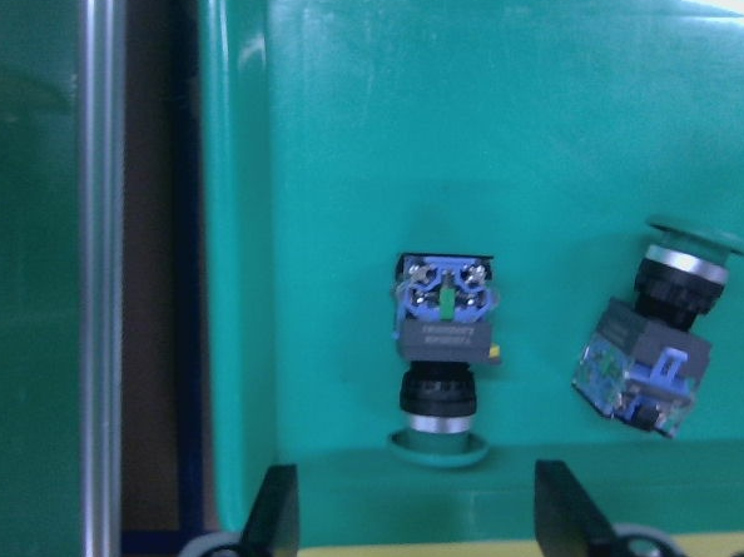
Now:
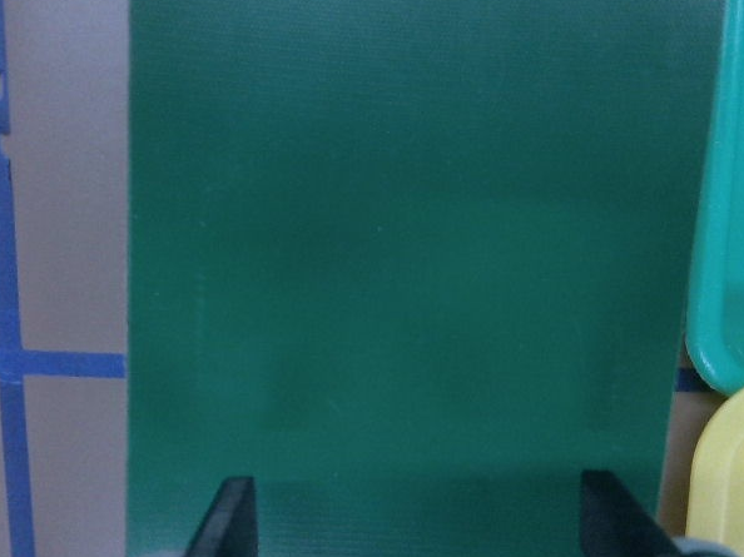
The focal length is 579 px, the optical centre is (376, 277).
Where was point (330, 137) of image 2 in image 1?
out of view
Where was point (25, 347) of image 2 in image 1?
out of view
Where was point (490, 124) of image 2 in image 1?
out of view
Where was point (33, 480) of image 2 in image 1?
out of view
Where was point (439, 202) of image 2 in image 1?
out of view
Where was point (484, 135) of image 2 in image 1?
out of view
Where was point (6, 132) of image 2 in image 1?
out of view
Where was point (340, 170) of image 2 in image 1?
out of view
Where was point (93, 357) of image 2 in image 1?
out of view
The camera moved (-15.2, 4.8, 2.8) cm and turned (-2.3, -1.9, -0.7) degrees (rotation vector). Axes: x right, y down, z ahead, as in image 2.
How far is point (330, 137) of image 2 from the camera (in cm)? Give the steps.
In image 1: out of view, so can't triangulate
Depth by eye ≈ 14.8 cm
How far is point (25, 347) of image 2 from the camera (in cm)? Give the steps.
In image 1: out of view, so can't triangulate
Depth by eye ≈ 22.8 cm
